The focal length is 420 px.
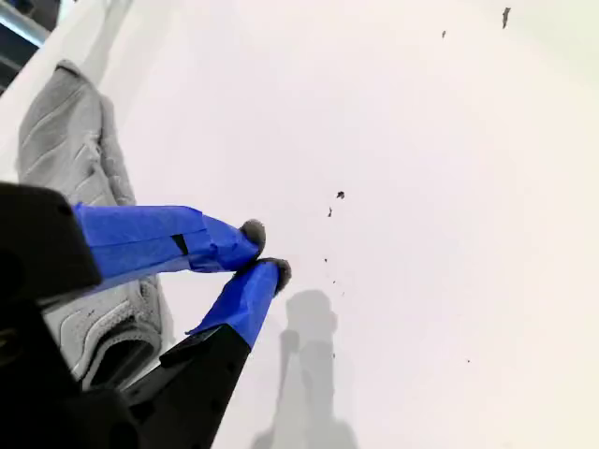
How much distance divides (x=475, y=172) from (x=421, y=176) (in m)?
0.019

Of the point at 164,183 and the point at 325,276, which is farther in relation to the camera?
the point at 164,183

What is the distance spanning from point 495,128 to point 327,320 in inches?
3.50

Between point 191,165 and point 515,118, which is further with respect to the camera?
point 191,165

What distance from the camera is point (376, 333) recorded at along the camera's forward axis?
14.2 centimetres

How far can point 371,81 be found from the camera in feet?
0.602

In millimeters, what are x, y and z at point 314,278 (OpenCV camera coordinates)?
(4, 21, 163)

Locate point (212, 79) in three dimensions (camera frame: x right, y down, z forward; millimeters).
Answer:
(-52, -83, 245)

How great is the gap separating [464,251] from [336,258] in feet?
0.153

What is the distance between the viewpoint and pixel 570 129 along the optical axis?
0.431ft

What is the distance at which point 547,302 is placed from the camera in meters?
0.118

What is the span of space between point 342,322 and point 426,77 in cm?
10.1

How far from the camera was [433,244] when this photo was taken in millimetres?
142

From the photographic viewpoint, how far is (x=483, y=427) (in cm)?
11.6

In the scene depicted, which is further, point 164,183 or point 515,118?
point 164,183

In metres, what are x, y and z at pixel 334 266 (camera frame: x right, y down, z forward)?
(0.012, 0.016, 0.160)

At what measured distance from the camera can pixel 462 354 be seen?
0.125 m

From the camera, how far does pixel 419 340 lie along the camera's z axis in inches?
5.25

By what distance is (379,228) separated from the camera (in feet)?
0.510

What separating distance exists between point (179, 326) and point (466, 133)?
145 millimetres

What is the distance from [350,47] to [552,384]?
15.8 cm
